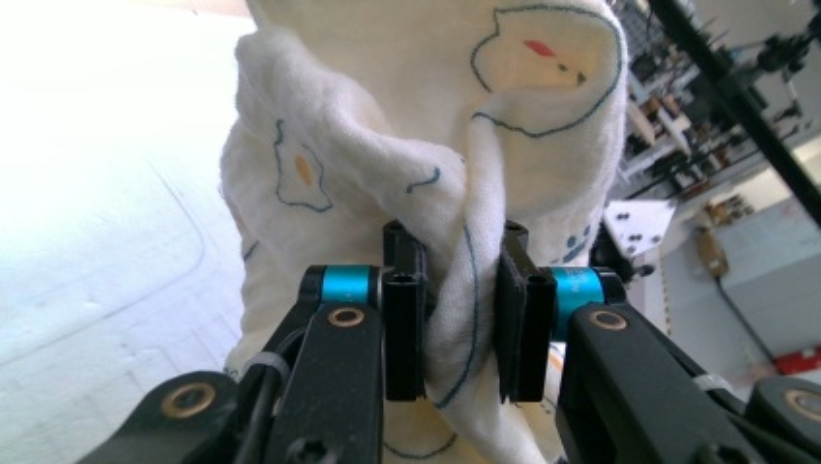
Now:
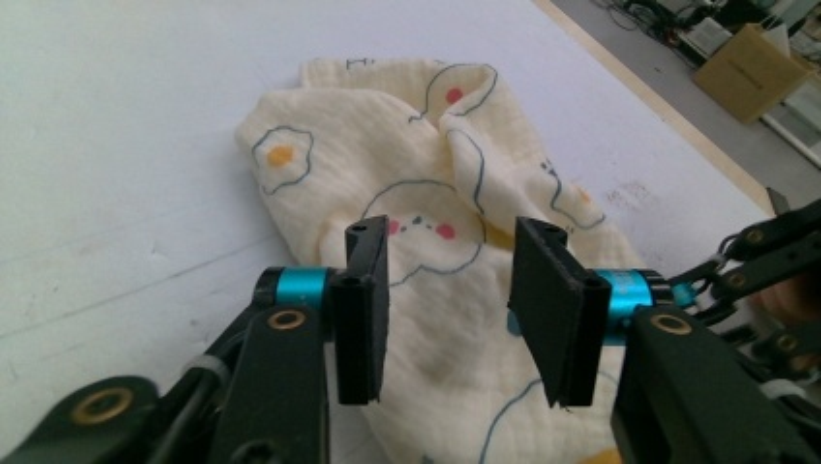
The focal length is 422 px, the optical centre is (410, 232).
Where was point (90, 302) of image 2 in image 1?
[51, 339]
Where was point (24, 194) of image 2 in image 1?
out of view
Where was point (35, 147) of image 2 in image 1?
out of view
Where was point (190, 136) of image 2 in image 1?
[98, 211]
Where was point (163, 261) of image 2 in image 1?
[95, 308]
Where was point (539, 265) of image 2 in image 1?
on the gripper
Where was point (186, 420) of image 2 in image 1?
on the gripper
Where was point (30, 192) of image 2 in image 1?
out of view
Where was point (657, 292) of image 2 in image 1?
on the gripper
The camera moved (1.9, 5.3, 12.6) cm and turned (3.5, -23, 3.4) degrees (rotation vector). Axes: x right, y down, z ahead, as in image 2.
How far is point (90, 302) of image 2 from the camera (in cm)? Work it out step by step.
Same point in image 1: (51, 339)
Lens distortion: small
Without the rotation = (51, 339) rotated by (-3.5, 23, -3.4) degrees = (280, 355)
Parallax in x = 280 - 90 = 190 px
Pixels from centre = 280 - 410 = -130 px
Depth = (focal length × move right - pixels from centre × move ahead) / parallax = (422 × 1.9 - (-130) × 12.6) / 190 = (801.8 - (-1638)) / 190 = 2439.8 / 190 = 12.8 cm
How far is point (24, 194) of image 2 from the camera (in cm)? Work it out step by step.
Same point in image 1: out of view, so can't triangulate
Depth by eye ≈ 13.8 cm
